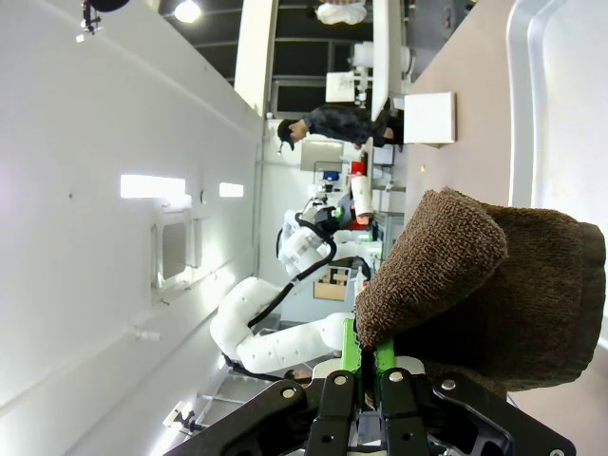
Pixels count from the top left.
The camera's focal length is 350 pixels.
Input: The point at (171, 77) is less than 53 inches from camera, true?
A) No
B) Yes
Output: A
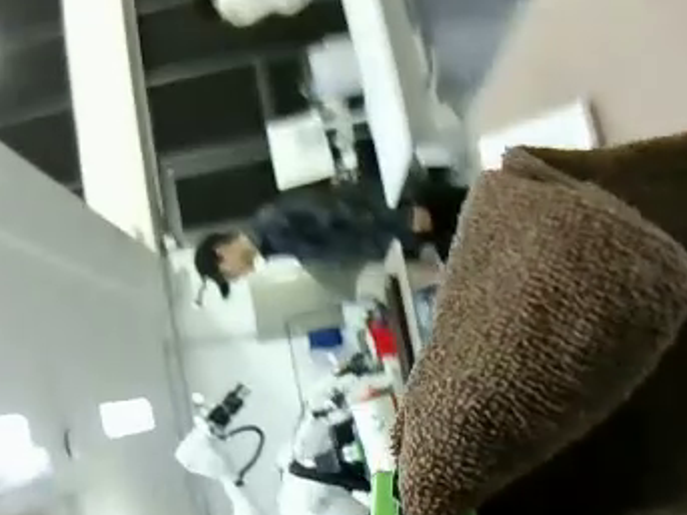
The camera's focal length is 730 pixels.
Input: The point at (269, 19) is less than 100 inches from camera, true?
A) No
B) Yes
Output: A
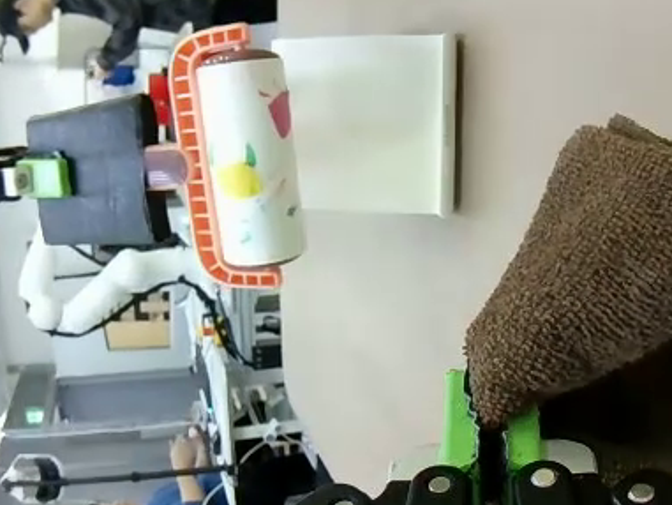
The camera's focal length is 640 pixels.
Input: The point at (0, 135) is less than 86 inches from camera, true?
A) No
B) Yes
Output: A
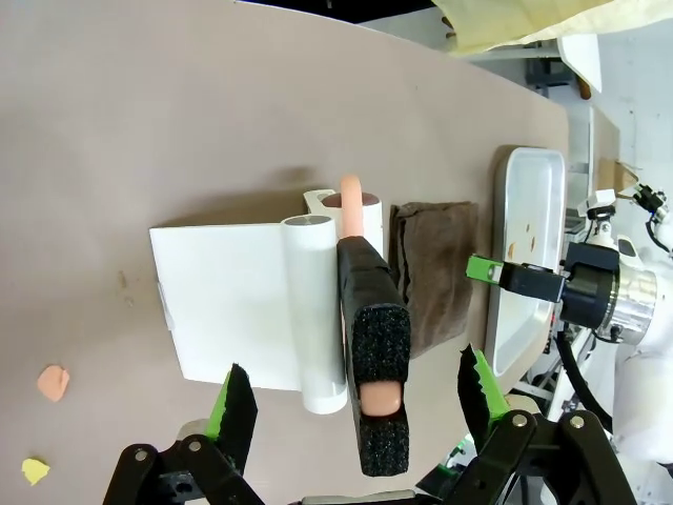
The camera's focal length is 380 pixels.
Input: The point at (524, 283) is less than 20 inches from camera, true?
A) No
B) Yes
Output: B
